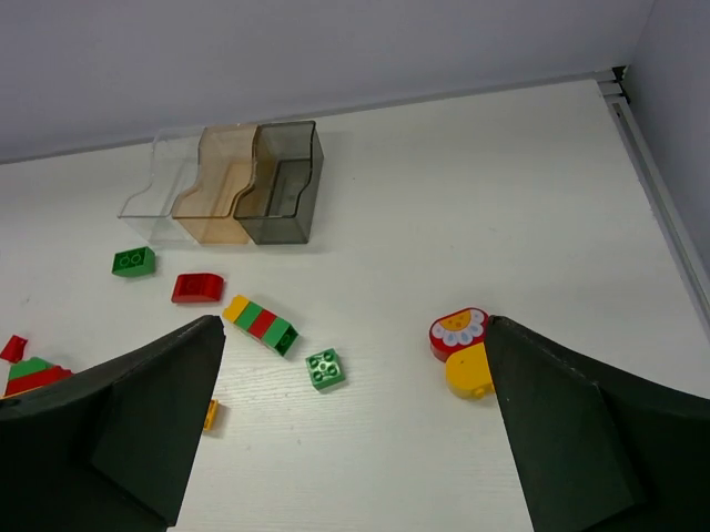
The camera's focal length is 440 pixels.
What distance separates the red lego at (x=193, y=287) from the green brick at (x=134, y=263), in cm?
10.1
To grasp the red lego at (x=193, y=287), what opening width is needed, in cm?
3.6
Please, the length of the red lego at (x=193, y=287), in cm?
5.9
Find the distance between the red lego at (x=193, y=287) and the camera. I need it in cm.
53.1
